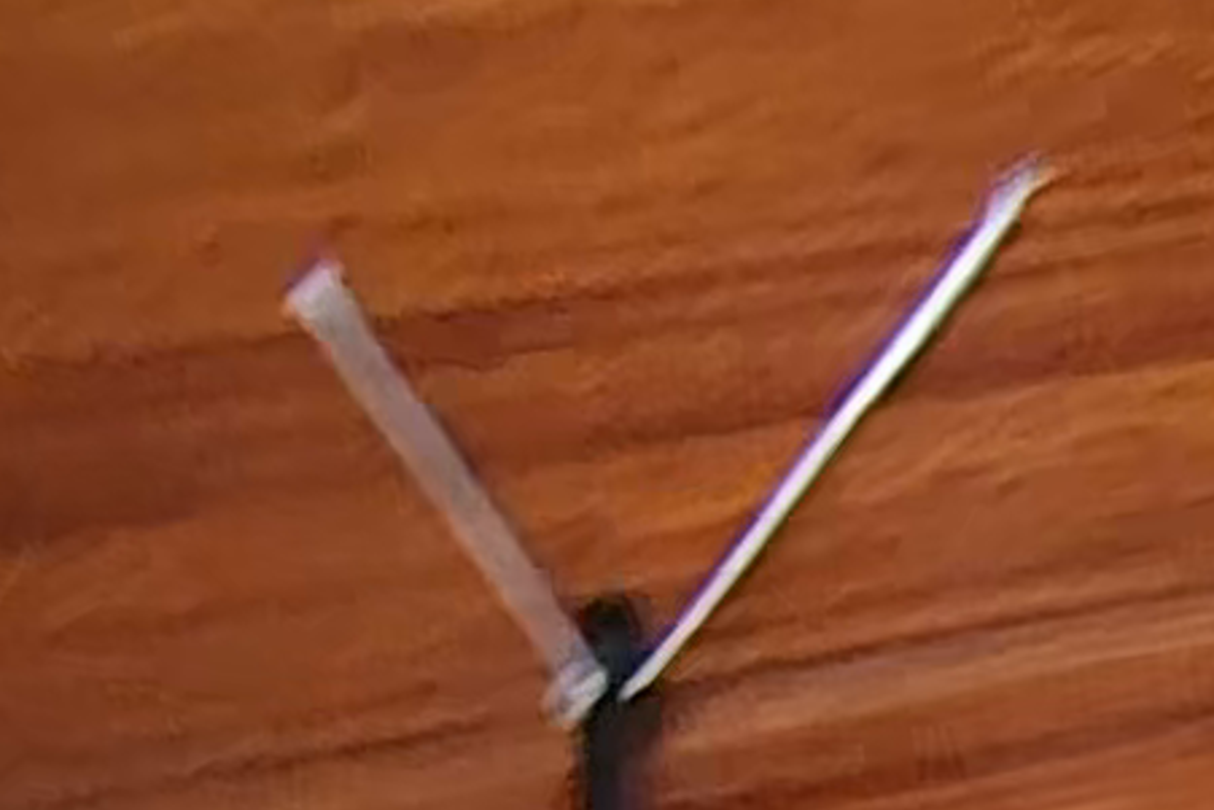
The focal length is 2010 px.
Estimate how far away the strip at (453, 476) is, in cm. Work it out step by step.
Edge pixels: (305, 274), (588, 708)
Physical span ≈ 7.2 cm
Apparent span = √((588 - 305)² + (708 - 274)²) = 518 px
Distance from the camera = focal length × physical span / apparent span = 2010 × 7.2 / 518 = 27.9 cm
